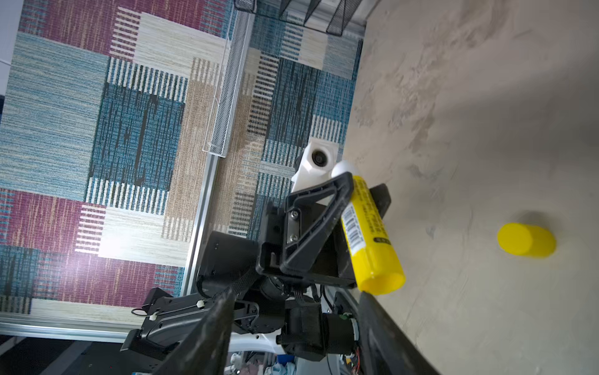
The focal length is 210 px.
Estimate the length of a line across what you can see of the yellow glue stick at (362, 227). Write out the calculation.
True span ≈ 2.4 cm
Opposite edges: (345, 234), (382, 221)
Span in pixels = √((382 − 345)² + (234 − 221)²) = 39 px
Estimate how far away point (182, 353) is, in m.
0.06
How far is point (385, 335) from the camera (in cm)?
6.9
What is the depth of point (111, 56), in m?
0.60
